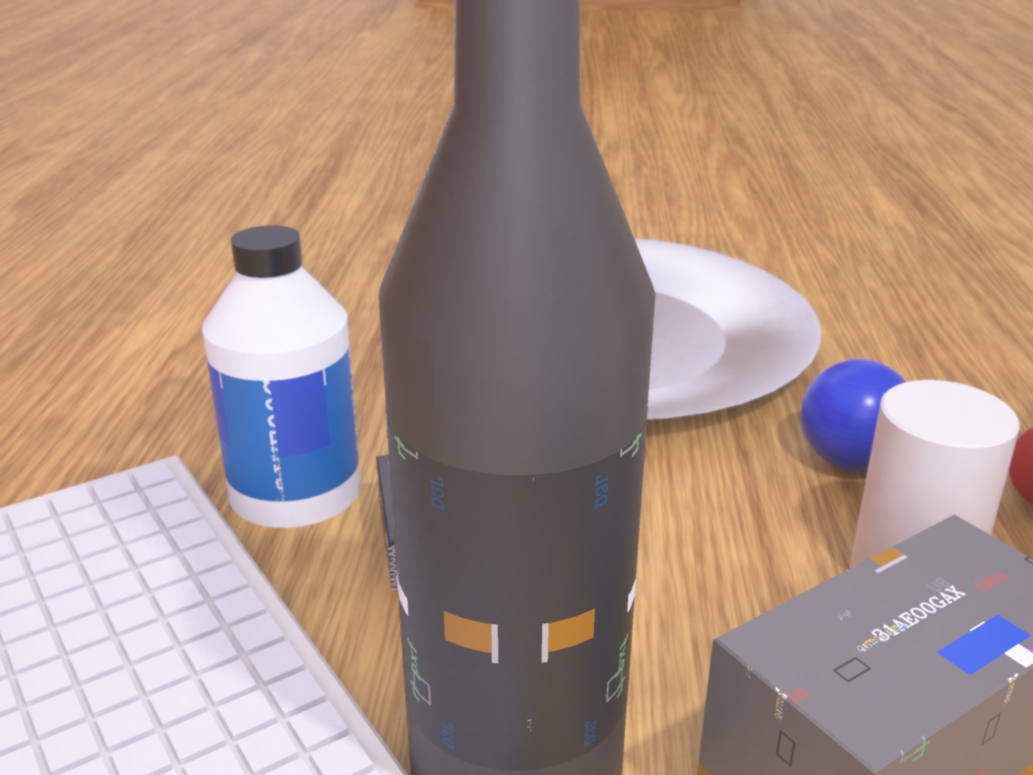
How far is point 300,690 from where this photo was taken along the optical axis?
39.5cm

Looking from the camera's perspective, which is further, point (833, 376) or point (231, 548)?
point (833, 376)

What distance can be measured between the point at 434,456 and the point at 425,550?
34 millimetres

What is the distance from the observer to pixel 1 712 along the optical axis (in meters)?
0.39

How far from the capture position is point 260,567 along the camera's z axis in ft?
1.59

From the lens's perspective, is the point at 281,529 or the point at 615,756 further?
the point at 281,529

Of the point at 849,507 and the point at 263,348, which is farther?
the point at 849,507

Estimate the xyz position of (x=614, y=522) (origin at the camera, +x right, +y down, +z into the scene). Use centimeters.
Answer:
(2.7, 3.8, 30.2)

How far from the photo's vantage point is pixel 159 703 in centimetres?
38.9

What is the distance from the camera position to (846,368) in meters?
0.53

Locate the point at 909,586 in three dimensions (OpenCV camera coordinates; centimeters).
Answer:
(12.9, 6.5, 35.2)

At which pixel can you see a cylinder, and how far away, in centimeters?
[933, 462], 42.1 centimeters

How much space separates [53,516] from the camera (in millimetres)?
495

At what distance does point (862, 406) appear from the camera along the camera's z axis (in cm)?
52.0

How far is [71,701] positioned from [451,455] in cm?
20.4

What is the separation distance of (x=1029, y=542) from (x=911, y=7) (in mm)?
1457

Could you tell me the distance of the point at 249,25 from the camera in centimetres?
159.0

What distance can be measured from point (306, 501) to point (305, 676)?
4.70 inches
